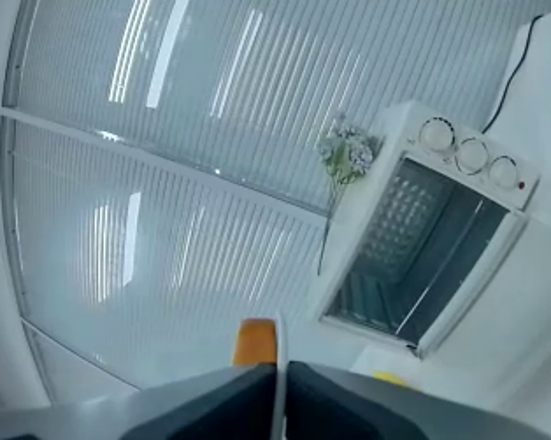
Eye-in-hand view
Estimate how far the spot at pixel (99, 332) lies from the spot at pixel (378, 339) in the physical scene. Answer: The distance is about 115.6 centimeters.
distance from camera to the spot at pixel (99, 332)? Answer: About 99.9 centimeters.
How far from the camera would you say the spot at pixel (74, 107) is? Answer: It's roughly 71.9 centimeters from the lens.
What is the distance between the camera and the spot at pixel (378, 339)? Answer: The camera is 47.3 centimeters from the spot at pixel (378, 339).
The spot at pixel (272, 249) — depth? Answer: 74.6 centimeters.
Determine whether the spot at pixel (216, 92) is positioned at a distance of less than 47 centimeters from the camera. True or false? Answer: false
